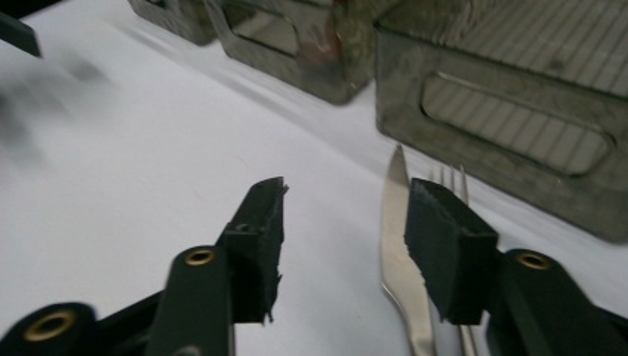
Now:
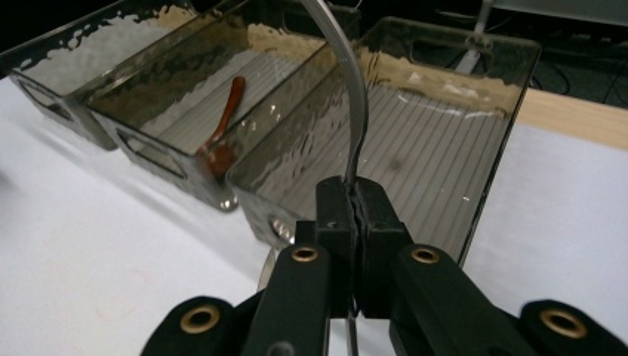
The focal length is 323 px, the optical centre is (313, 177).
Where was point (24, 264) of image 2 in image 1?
[119, 143]
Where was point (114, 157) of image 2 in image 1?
[208, 53]
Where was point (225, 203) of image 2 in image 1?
[342, 92]
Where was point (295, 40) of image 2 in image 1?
out of view
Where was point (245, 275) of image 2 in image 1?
[365, 168]
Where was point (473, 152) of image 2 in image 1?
out of view
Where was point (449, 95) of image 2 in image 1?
out of view
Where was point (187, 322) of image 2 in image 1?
on the gripper
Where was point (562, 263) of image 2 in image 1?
out of view
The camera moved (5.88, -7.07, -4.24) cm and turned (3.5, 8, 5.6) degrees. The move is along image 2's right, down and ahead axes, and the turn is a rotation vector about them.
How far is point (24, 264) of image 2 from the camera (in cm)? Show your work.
In image 1: (119, 143)
Lens distortion: small
Without the rotation = (119, 143) rotated by (-3.5, -8, -5.6) degrees = (51, 184)
Parallax in y = 184 − 264 = -80 px
Pixels from centre = 184 − 177 = 7 px
Depth = (focal length × move down − pixels from centre × move ahead) / parallax = (323 × (-7.07) − 7 × (-4.24)) / (-80) = (-2283.61 − (-29.68)) / (-80) = -2253.93 / (-80) = 28.2 cm
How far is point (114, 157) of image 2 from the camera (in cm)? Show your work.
In image 1: (208, 53)
Lens distortion: small
Without the rotation = (208, 53) rotated by (-3.5, -8, -5.6) degrees = (147, 82)
Parallax in y = 82 − 157 = -75 px
Pixels from centre = 82 − 177 = -95 px
Depth = (focal length × move down − pixels from centre × move ahead) / parallax = (323 × (-7.07) − (-95) × (-4.24)) / (-75) = (-2283.61 − 402.8) / (-75) = -2686.41 / (-75) = 35.8 cm
